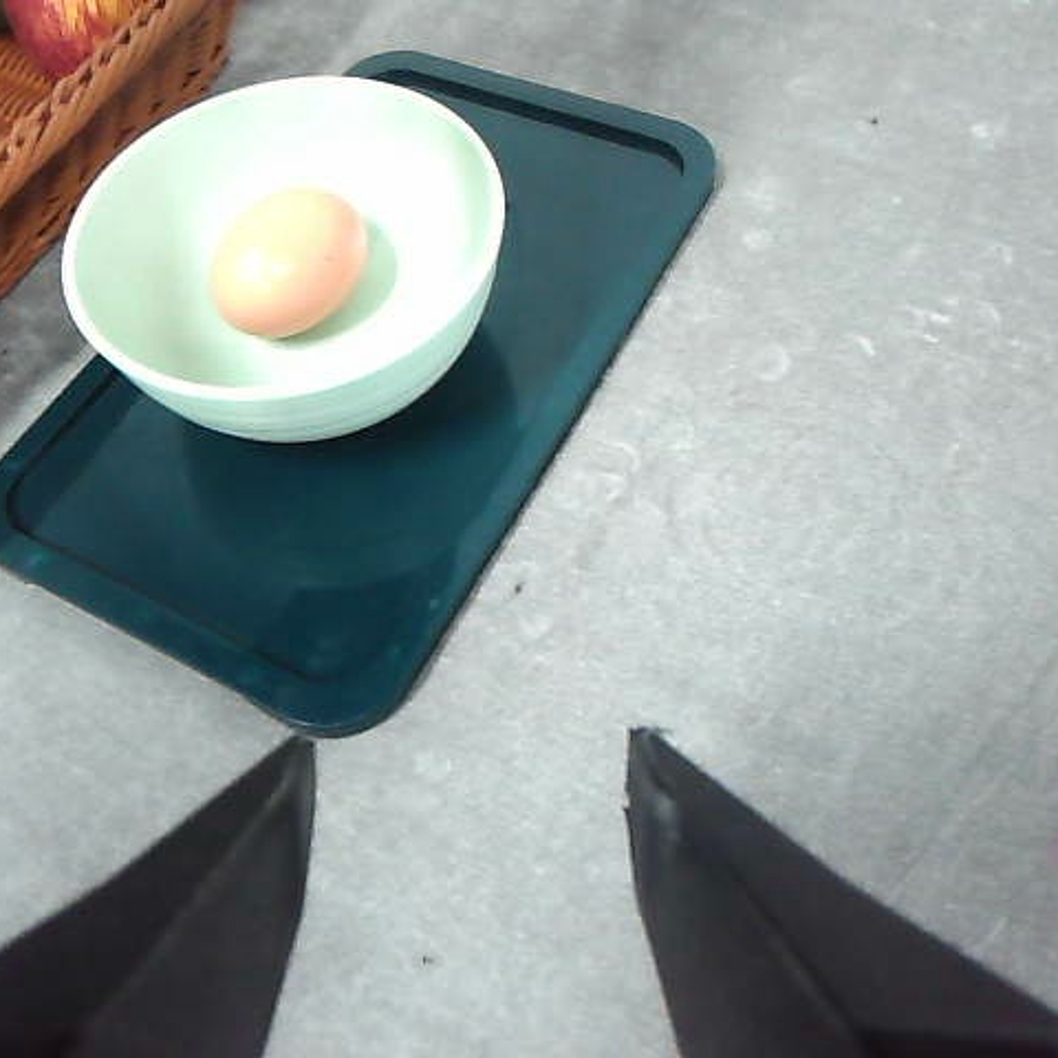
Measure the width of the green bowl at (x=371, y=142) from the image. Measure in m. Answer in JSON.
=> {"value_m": 0.122}
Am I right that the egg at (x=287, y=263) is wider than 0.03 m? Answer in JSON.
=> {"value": true}
